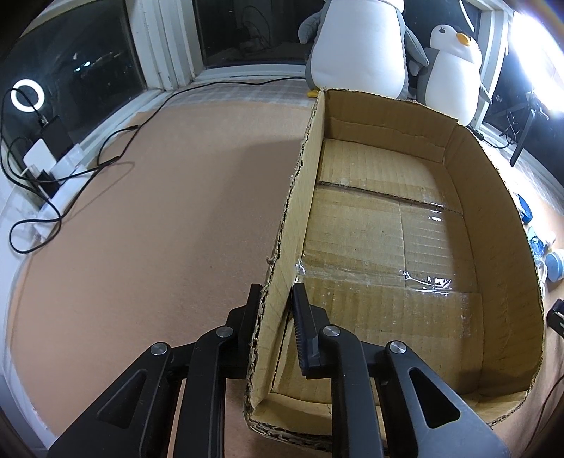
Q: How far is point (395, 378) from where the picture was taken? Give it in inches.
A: Maybe 2.0 inches.
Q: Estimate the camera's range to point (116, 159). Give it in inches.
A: I'd say 9.6 inches.
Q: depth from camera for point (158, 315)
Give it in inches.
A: Depth: 5.1 inches.
